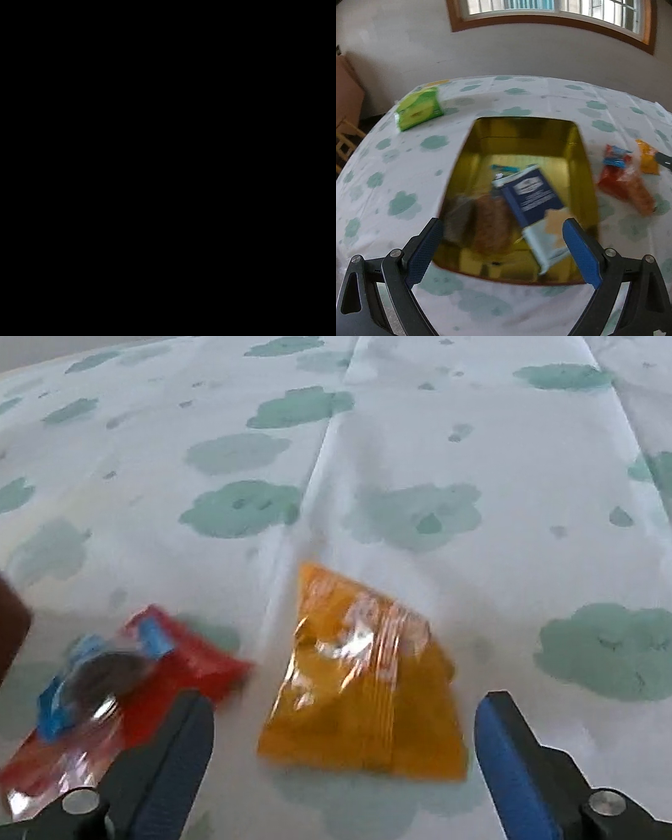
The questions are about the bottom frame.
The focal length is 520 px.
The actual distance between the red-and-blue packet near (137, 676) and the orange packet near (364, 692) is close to 83 mm.
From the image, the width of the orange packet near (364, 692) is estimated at 55 mm.
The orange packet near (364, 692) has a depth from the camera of 153 mm.
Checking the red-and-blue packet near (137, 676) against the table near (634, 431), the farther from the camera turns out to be the table.
